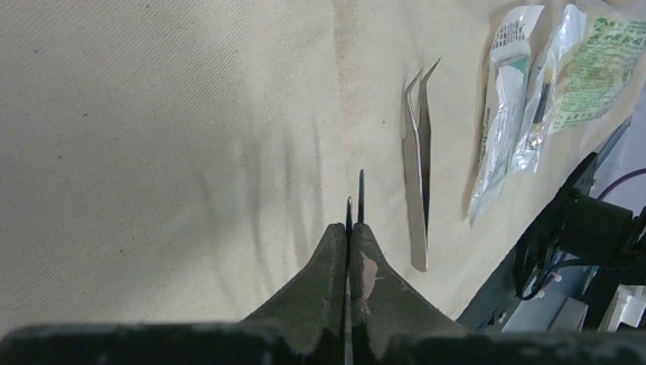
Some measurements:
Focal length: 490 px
nearest pick (pixel x=235, y=37, pixel x=15, y=123): pixel x=15, y=123
nearest pick (pixel x=116, y=3, pixel x=203, y=246): pixel x=116, y=3
nearest pick (pixel x=190, y=242, pixel x=48, y=318): pixel x=48, y=318
measured depth of pixel x=436, y=206: 25.7 cm
pixel x=116, y=3–pixel x=235, y=37 distance: 3.2 cm
dist pixel x=48, y=318 to pixel x=436, y=206: 18.8 cm
